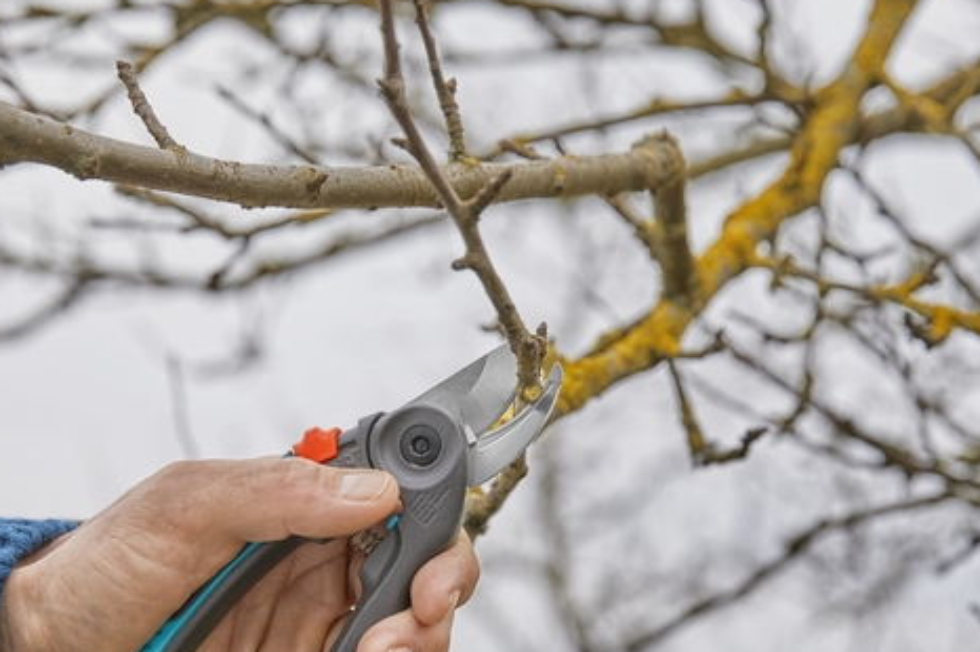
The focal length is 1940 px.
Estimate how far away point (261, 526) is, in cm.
68.7
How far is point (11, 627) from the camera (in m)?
0.743
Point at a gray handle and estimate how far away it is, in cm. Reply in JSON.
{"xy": [390, 558], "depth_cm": 69.4}
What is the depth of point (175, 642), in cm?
70.6
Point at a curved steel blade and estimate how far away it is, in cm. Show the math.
Location: (514, 434)
Edge pixels: (470, 484), (562, 373)
Apparent size = sqrt((562 - 470)**2 + (484 - 373)**2) = 144 px
Actual size ~ 5.1 cm
Distance from the camera = focal length * actual size / apparent size = 1940 * 5.1 / 144 = 68.7 cm
